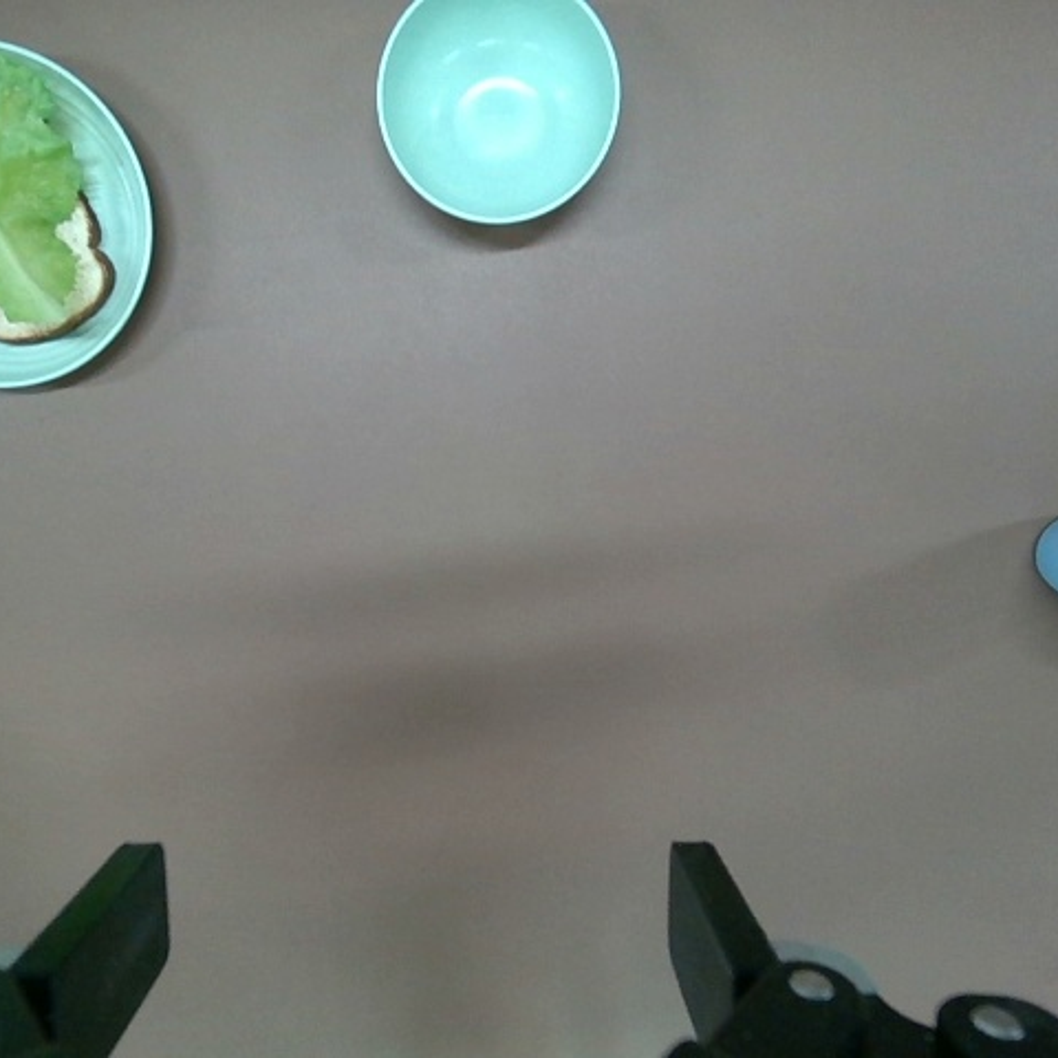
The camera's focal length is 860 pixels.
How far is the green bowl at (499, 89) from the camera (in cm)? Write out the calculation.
True span ≈ 13.5 cm
Edge pixels: (380, 112), (618, 112)
Apparent span = 618 - 380 = 238 px
Distance = focal length * true span / apparent span = 860 * 13.5 / 238 = 48.8 cm
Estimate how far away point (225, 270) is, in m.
0.540
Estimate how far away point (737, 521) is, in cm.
56.9
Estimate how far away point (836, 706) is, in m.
0.591
